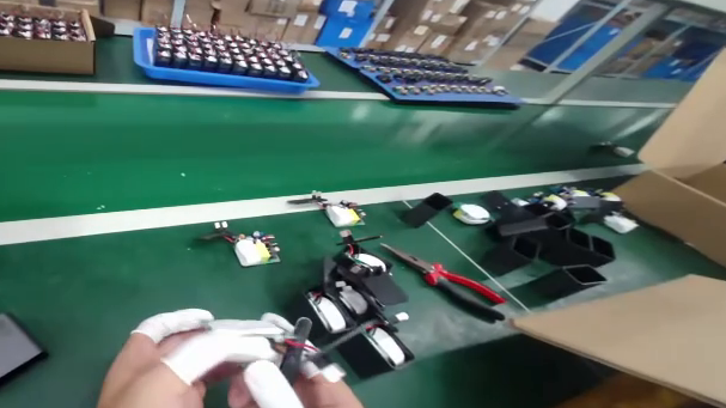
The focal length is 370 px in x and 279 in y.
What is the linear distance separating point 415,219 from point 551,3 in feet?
18.922

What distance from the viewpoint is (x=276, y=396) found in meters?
0.196

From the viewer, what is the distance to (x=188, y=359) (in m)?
0.171

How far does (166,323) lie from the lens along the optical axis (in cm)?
22.3

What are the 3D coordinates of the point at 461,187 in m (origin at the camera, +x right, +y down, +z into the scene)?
(0.158, -0.040, 0.787)

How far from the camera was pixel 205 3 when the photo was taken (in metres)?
2.517

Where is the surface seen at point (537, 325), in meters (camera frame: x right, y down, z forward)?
(0.146, 0.148, 0.438)

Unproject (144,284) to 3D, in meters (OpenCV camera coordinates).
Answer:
(-0.221, 0.116, 0.349)

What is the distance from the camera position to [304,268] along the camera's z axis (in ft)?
1.530

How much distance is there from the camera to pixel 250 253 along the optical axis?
0.418 m

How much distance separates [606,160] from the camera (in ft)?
4.573

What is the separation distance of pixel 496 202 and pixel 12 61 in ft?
3.098

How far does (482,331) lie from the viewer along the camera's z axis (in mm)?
521

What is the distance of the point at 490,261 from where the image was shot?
2.128 ft
